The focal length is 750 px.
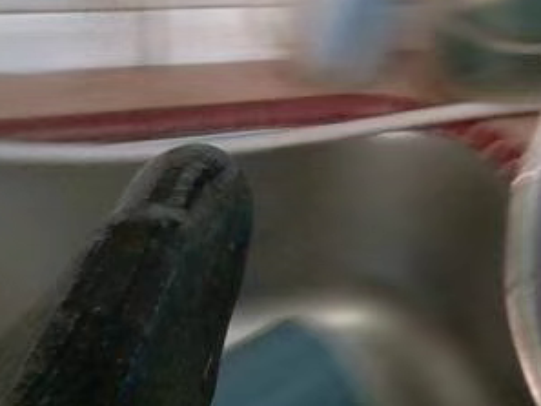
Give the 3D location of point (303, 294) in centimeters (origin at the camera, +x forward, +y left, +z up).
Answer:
(46.1, -2.1, -5.5)

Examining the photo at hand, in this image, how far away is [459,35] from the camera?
386 millimetres

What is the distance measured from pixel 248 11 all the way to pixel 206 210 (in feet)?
1.271

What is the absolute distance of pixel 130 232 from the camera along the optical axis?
7.7 cm

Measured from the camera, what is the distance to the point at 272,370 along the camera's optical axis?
0.356 m

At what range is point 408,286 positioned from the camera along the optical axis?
44.9 centimetres

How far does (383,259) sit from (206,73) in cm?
15.6

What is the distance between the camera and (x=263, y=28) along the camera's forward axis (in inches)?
18.06

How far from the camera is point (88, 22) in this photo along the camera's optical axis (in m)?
0.434

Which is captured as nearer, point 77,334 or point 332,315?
point 77,334

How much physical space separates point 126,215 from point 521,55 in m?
0.347

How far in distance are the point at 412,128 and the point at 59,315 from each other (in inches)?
13.99

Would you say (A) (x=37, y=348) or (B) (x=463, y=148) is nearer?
(A) (x=37, y=348)

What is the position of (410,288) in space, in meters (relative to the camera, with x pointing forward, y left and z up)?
(0.448, -0.086, -0.052)

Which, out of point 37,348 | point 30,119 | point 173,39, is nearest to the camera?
point 37,348

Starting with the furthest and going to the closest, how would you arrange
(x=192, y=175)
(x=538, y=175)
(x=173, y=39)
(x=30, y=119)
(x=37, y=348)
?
1. (x=173, y=39)
2. (x=30, y=119)
3. (x=538, y=175)
4. (x=192, y=175)
5. (x=37, y=348)

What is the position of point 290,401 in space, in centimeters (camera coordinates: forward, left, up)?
(34.4, -1.0, -8.9)

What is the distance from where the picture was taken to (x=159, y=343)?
0.068 metres

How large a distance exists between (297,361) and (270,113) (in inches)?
5.28

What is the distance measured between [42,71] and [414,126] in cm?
21.6

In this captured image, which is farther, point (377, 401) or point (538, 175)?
point (377, 401)

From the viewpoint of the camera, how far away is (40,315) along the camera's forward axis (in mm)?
69

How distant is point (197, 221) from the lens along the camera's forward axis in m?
0.082
